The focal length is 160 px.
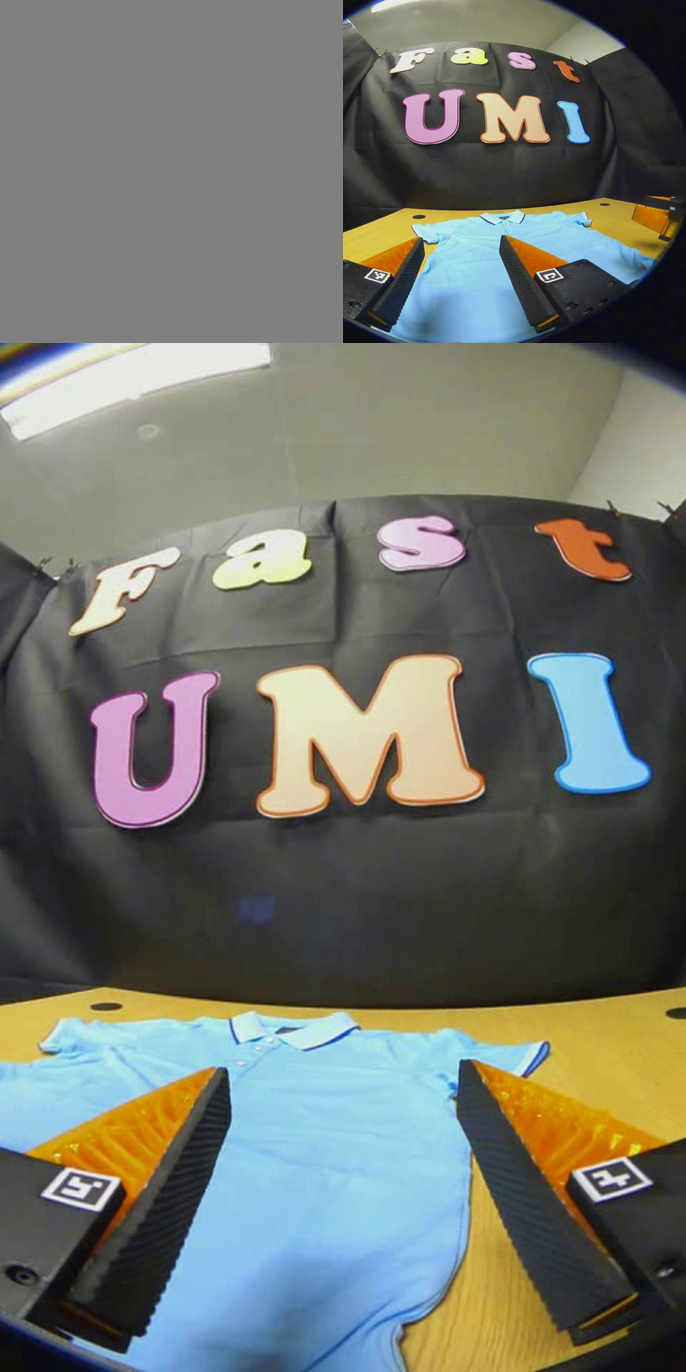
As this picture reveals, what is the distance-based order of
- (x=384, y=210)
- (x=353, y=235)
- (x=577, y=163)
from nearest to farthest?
1. (x=353, y=235)
2. (x=384, y=210)
3. (x=577, y=163)

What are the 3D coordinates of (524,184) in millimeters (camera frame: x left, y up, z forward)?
(-48, -66, 692)

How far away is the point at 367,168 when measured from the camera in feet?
1.543

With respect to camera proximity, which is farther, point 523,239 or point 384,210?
point 384,210

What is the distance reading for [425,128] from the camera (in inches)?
22.45

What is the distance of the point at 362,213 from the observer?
1.420 feet

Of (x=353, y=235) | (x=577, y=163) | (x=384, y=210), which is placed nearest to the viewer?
(x=353, y=235)

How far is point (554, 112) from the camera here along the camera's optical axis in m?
0.749

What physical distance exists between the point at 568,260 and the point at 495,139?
57.5cm

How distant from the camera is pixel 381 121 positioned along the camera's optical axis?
497 millimetres

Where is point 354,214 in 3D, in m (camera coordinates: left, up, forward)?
(0.754, -0.254, 0.407)

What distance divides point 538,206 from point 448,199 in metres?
0.426

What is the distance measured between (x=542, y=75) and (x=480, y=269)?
103.5 cm

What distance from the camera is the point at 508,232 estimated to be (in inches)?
15.08

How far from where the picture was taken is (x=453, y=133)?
0.605 m

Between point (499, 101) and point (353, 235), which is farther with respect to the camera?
point (499, 101)

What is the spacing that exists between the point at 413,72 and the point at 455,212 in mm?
904

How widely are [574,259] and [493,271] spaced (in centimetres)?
14.7

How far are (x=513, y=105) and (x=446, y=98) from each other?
1.069 ft

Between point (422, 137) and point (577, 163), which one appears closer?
point (422, 137)

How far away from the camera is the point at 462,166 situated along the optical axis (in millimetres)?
623

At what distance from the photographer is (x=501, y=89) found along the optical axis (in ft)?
2.245

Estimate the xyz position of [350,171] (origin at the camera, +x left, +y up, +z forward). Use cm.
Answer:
(76.2, 0.8, 41.0)
